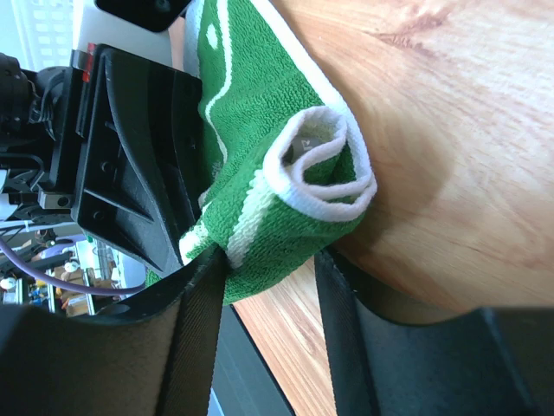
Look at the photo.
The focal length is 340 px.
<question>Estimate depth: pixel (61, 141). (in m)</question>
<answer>0.186 meters</answer>
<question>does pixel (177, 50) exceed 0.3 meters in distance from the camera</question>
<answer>no</answer>
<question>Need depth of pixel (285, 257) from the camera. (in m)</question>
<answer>0.124 meters</answer>
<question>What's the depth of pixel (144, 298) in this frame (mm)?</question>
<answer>86 millimeters</answer>
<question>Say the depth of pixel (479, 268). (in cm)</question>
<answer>9.2 centimeters</answer>
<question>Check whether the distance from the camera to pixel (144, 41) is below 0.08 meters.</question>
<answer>no</answer>
